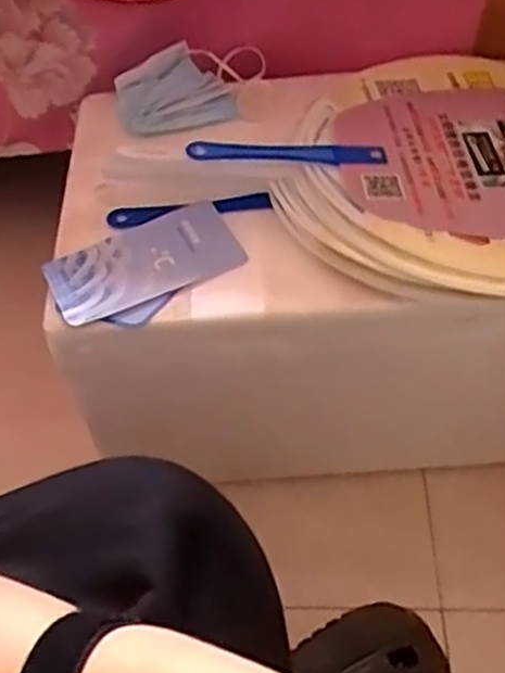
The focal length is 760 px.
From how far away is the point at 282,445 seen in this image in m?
0.581

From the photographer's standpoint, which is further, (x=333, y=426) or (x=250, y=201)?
(x=333, y=426)

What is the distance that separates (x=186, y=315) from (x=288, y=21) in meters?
0.284

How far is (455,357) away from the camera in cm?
50.8

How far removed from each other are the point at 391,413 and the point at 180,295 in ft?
0.642

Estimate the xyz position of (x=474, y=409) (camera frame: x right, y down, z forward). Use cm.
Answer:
(16.2, 5.3, 55.6)

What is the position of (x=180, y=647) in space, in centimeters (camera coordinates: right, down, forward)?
(-2.2, 9.5, 23.3)

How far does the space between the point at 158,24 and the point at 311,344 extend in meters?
0.288

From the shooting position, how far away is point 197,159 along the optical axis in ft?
1.591

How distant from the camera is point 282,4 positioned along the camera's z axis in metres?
0.574

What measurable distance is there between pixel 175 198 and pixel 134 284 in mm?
75

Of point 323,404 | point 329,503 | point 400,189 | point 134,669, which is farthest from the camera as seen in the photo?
point 329,503

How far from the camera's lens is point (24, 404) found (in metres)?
1.052

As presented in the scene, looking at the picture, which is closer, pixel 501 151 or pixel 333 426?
pixel 501 151

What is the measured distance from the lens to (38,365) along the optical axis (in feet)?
3.350

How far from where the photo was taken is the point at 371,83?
1.809 feet

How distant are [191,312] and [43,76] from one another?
0.291 metres

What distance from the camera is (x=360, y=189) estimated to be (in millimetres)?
475

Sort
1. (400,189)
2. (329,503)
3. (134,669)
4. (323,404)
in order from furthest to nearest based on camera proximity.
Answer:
(329,503)
(323,404)
(400,189)
(134,669)

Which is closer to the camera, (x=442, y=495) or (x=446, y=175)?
(x=446, y=175)

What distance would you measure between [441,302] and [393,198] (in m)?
0.074

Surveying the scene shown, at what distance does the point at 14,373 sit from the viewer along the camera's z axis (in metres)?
1.016

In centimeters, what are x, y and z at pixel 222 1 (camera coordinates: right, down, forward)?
(-2.3, -25.3, 56.4)
